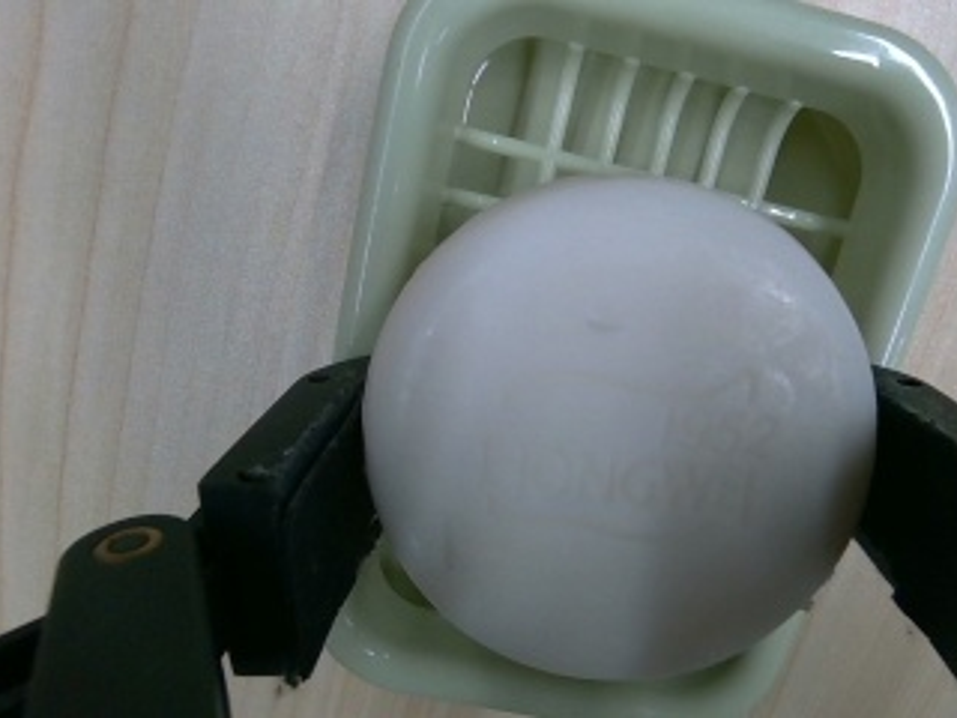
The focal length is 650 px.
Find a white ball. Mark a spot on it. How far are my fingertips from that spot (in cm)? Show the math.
Where the fingertips would meet: pixel (606, 396), depth ≈ 11.2 cm
White ball: pixel (620, 411), depth ≈ 7.1 cm
Forward = object depth - fingertip depth = 7.1 - 11.2 = -4.1 cm
Right of the fingertips ≈ -0.2 cm
Down from the fingertips ≈ -0.1 cm
Total distance = √(forward² + right² + down²) = √((-4.1)² + (-0.2)² + (-0.1)²) = 4.1 cm
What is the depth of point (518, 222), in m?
0.073
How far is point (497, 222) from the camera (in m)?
0.074
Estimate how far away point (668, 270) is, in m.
0.070
